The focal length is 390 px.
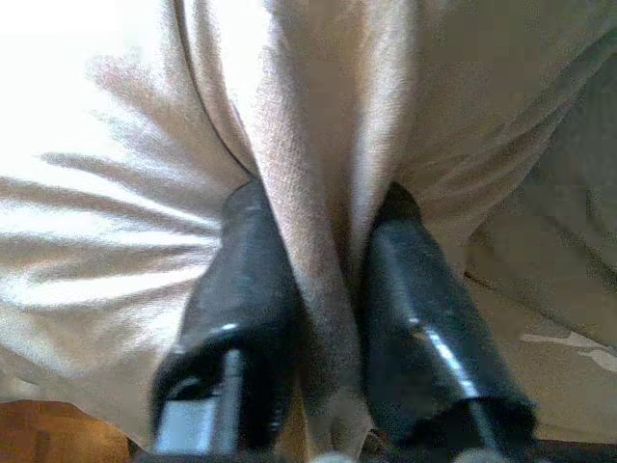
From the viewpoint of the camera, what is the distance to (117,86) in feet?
0.273

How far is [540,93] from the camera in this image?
0.315ft

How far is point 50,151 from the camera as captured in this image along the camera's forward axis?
0.291ft

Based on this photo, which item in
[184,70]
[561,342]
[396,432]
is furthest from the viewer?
[561,342]

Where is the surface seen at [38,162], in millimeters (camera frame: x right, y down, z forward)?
(-63, -16, 89)

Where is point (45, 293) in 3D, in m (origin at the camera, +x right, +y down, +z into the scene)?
(-0.065, 0.016, 0.094)

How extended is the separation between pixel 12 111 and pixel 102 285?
46 mm

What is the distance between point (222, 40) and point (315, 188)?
3.4cm

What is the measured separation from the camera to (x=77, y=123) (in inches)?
3.44

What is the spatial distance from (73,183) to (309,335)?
0.067m

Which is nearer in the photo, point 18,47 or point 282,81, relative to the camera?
point 282,81

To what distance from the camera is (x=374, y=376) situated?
6.2 cm

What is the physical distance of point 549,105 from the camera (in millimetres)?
104

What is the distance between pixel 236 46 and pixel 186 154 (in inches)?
1.11

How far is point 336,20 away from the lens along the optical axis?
0.208 ft

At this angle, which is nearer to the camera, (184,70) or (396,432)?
(396,432)

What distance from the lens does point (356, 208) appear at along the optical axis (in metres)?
0.068

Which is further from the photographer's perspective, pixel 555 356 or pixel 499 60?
pixel 555 356

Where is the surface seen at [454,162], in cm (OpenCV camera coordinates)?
(3.5, -1.6, 9.4)

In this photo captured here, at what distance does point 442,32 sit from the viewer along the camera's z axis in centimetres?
6.9

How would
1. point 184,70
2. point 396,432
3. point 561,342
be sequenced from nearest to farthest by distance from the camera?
point 396,432
point 184,70
point 561,342

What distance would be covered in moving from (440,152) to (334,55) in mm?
37
